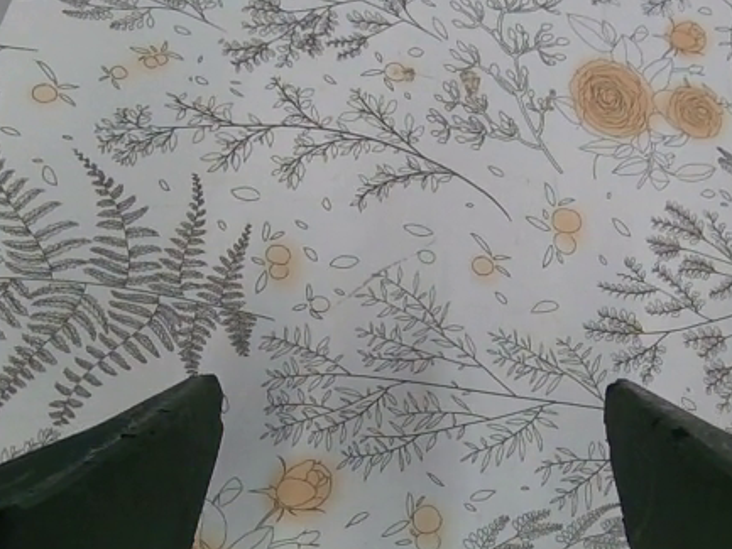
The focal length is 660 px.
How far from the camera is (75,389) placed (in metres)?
0.23

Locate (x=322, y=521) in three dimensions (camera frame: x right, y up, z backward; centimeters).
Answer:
(-1.5, -8.4, -22.2)

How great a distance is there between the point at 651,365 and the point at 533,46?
0.486ft

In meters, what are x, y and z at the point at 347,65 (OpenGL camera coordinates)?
(-0.007, 0.086, -0.278)

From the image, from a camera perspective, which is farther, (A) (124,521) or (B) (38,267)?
(B) (38,267)

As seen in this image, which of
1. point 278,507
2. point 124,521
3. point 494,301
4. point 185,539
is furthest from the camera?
point 494,301

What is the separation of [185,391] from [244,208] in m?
0.13

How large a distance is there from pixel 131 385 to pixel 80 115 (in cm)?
10.5

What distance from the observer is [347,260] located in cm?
25.2

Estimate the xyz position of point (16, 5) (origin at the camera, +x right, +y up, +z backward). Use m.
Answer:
(-0.134, 0.103, -0.268)

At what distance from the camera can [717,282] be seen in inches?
10.53

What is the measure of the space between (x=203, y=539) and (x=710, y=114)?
10.89 inches

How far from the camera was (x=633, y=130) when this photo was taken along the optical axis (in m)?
0.28

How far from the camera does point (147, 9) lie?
0.28m

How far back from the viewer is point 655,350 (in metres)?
0.26

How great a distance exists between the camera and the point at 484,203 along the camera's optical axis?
0.27 m

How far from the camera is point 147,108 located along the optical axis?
261 millimetres

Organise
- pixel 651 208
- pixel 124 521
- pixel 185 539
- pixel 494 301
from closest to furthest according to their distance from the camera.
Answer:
pixel 124 521 → pixel 185 539 → pixel 494 301 → pixel 651 208

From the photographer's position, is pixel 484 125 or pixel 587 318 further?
pixel 484 125

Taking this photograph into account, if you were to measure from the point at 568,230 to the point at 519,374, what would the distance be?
65 millimetres

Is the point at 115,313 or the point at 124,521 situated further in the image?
the point at 115,313

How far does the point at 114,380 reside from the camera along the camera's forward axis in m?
0.23

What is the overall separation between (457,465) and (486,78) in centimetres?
16.2
